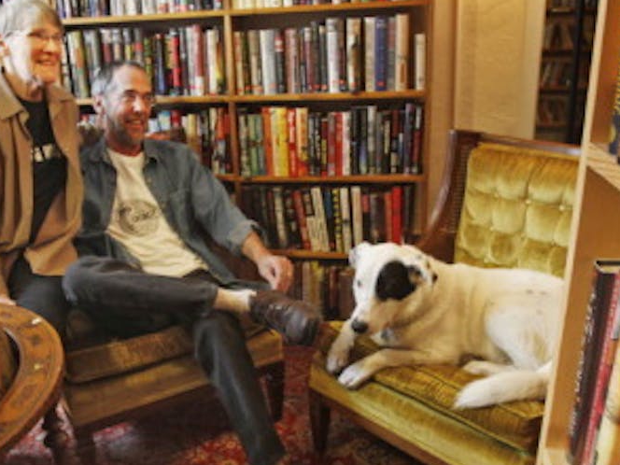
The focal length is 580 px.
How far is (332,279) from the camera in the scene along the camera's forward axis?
2.95 m

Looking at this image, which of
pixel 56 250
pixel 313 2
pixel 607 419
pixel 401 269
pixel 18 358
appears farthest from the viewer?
pixel 313 2

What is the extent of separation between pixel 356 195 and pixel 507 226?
2.94 ft

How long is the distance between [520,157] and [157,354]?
4.57 feet

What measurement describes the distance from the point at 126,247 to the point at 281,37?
1.22 metres

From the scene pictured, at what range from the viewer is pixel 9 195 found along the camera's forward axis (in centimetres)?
200

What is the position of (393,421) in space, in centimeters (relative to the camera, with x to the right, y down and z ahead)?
(25, 58, 176)

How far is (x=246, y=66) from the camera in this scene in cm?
277

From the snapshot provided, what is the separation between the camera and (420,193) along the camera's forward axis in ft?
9.26

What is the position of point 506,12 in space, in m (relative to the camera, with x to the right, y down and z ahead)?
(0.81, -0.92, 2.61)

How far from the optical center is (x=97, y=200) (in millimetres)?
2246

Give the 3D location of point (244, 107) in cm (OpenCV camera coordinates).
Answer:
(-34, -61, 286)

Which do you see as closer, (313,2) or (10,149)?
(10,149)

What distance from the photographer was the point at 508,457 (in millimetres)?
1521

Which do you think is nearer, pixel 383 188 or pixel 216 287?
pixel 216 287

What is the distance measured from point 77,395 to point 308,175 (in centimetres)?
153

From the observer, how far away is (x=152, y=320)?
2.01m

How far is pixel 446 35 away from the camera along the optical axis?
104 inches

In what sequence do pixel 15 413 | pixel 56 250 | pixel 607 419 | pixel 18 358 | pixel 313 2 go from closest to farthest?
pixel 607 419 < pixel 15 413 < pixel 18 358 < pixel 56 250 < pixel 313 2

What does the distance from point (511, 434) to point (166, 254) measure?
1373mm

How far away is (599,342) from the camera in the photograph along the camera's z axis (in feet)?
2.61

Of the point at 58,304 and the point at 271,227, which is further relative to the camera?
the point at 271,227

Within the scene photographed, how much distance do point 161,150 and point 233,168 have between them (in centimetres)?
55
